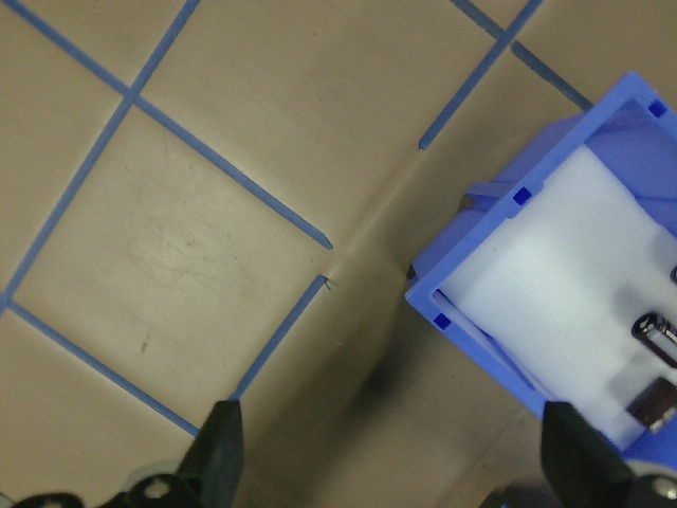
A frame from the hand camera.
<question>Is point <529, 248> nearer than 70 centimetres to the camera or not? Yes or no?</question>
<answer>Yes</answer>
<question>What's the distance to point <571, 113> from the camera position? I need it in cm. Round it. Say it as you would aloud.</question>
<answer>Forty-four centimetres</answer>
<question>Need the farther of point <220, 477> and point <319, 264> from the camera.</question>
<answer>Point <319, 264></answer>
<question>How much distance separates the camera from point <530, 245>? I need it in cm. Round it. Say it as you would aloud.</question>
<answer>Forty-five centimetres</answer>
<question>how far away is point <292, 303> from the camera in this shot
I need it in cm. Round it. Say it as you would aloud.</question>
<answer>Forty-eight centimetres</answer>
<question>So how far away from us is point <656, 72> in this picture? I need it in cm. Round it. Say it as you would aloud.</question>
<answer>Forty-three centimetres</answer>
